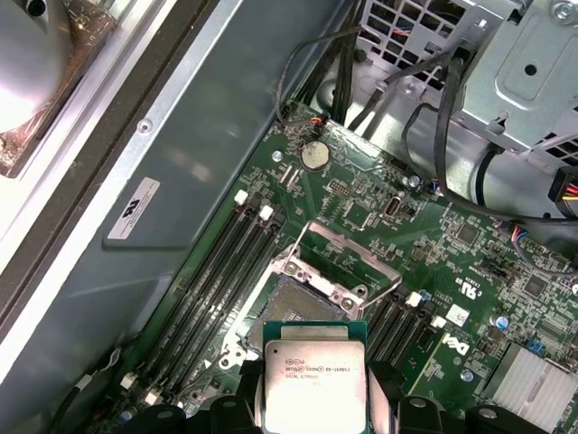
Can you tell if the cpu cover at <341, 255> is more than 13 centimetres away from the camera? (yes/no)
Yes
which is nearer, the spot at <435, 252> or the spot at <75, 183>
spot at <75, 183>
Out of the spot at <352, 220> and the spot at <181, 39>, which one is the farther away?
spot at <352, 220>
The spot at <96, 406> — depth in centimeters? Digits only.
25.6
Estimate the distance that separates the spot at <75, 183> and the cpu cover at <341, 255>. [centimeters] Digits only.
18.2
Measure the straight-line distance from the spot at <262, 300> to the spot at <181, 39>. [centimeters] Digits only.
18.2
